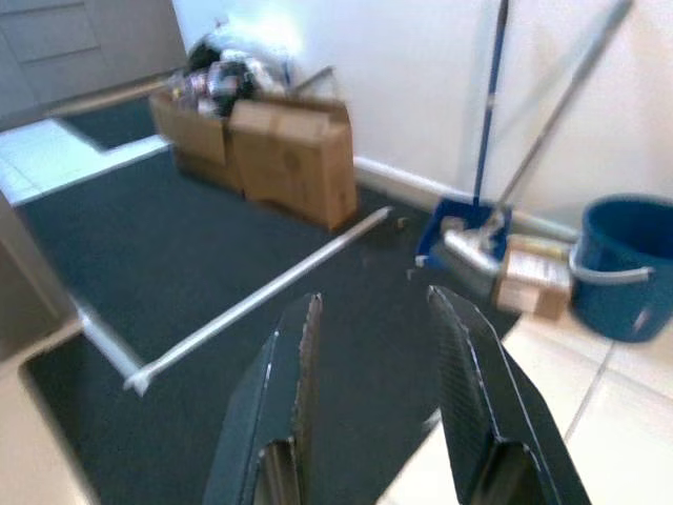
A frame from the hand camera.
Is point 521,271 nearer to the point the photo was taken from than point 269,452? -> no
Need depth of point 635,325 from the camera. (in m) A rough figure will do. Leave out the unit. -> 0.98
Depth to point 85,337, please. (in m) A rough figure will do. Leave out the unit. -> 1.16
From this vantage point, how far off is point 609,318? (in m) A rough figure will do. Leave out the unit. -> 1.01
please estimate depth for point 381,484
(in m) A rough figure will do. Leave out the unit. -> 0.83
